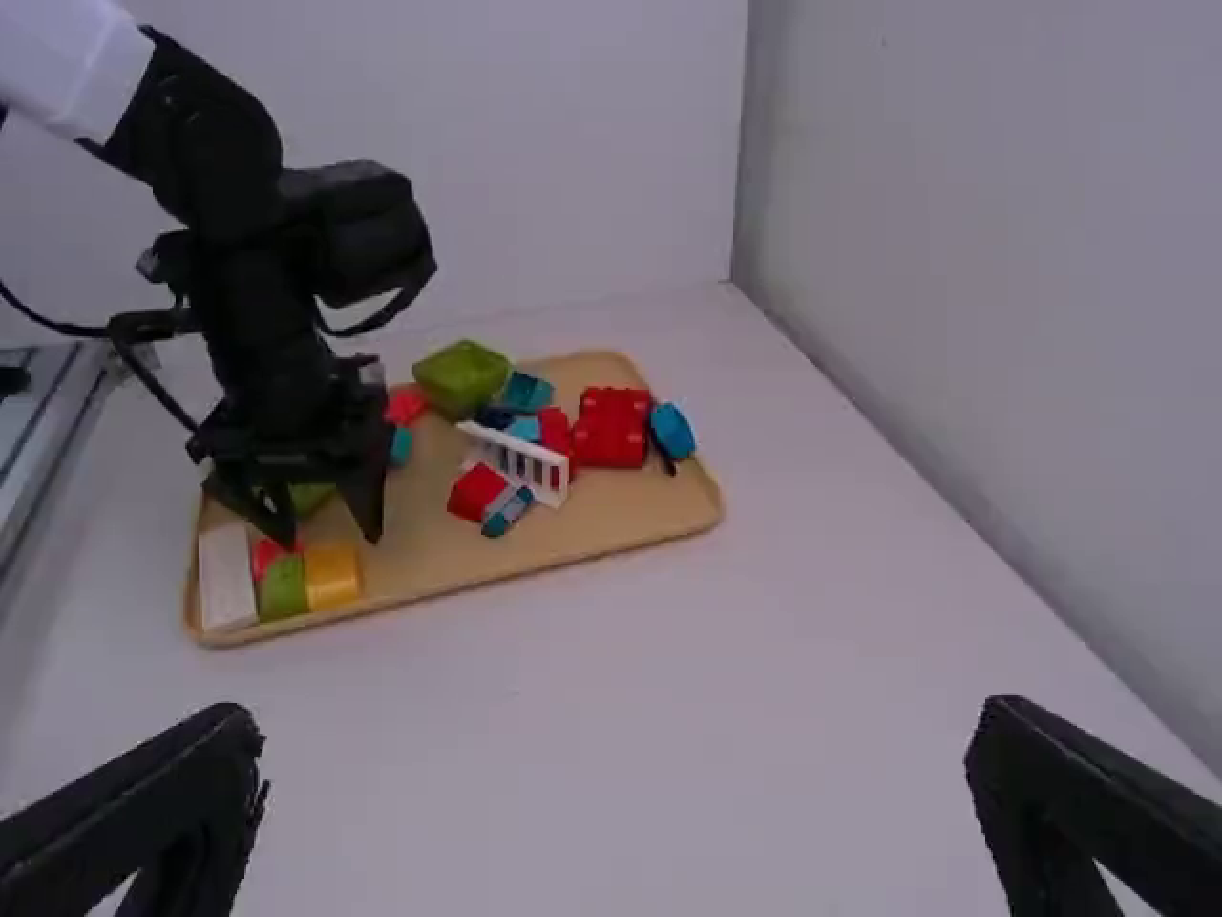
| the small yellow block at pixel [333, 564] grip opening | 3.4 cm |
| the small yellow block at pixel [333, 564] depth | 50.1 cm |
